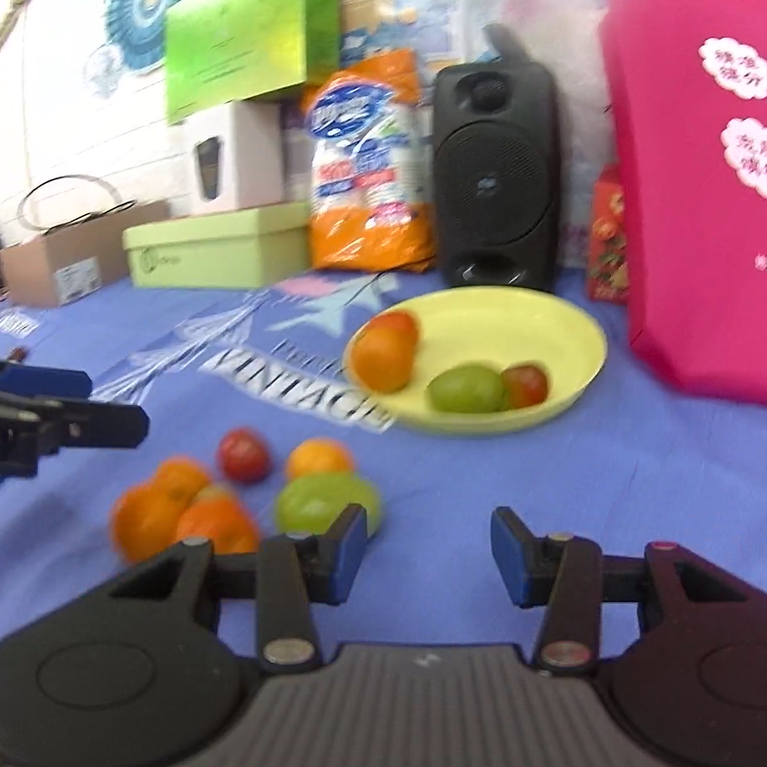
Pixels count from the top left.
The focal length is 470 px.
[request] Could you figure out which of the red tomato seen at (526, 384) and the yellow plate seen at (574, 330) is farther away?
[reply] the yellow plate
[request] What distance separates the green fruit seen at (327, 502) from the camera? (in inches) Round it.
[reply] 8 in
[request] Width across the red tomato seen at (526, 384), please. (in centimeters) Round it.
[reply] 3 cm
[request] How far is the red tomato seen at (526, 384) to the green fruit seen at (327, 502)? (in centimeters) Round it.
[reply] 15 cm
